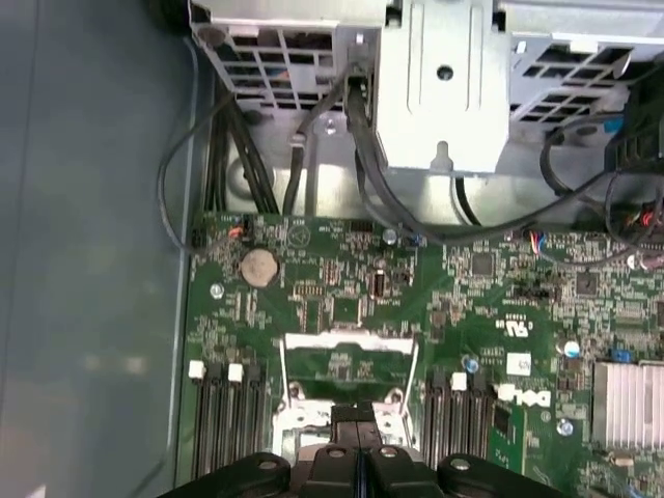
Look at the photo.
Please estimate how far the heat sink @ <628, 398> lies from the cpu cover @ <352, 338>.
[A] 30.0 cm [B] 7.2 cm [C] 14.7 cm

[C] 14.7 cm

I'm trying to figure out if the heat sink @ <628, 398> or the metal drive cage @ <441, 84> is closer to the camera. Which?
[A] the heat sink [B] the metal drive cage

[B] the metal drive cage

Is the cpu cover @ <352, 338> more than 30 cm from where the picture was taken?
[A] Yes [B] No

[B] No

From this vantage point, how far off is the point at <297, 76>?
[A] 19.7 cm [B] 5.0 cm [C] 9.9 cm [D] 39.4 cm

[A] 19.7 cm

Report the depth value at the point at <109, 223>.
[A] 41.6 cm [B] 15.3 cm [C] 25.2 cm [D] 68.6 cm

[B] 15.3 cm

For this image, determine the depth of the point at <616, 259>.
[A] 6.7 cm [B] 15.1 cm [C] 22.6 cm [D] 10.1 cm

[C] 22.6 cm

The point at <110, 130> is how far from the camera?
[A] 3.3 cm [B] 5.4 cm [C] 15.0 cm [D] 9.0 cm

[C] 15.0 cm

